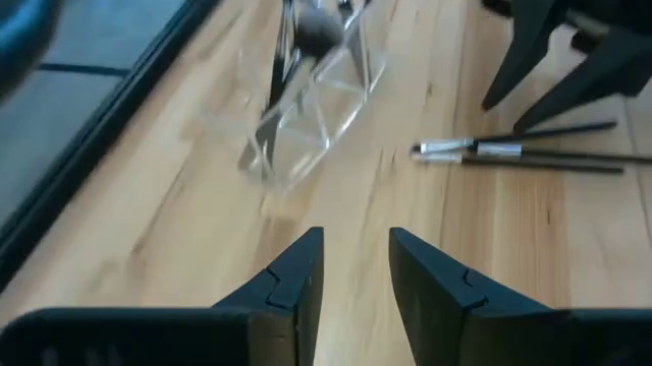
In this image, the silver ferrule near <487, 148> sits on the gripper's right.
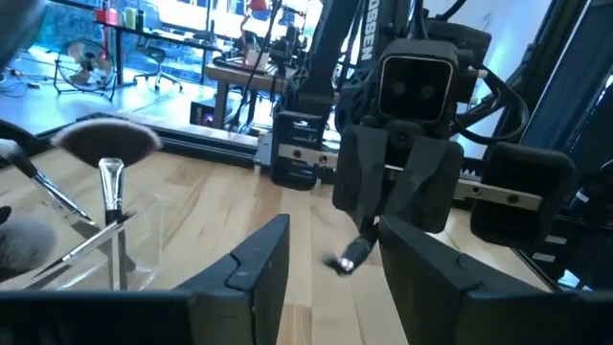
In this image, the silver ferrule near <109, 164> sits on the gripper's left.
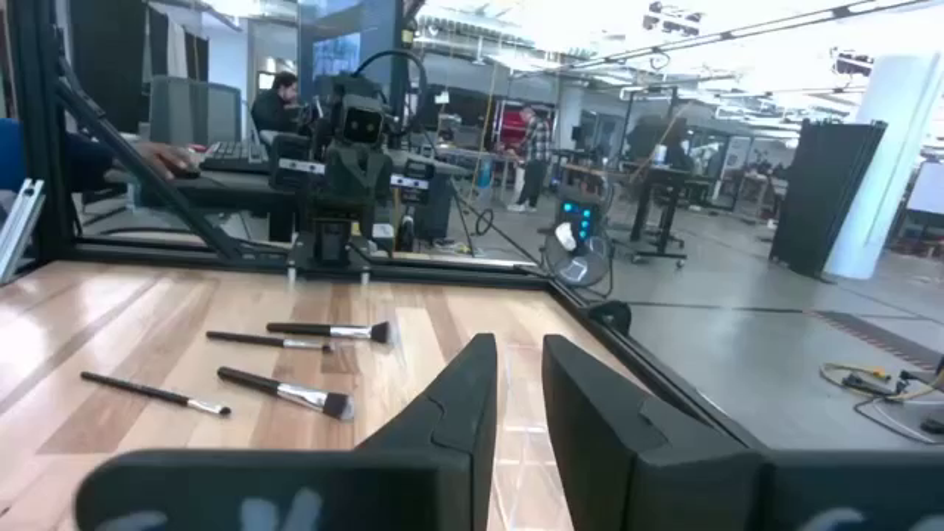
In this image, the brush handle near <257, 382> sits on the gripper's left.
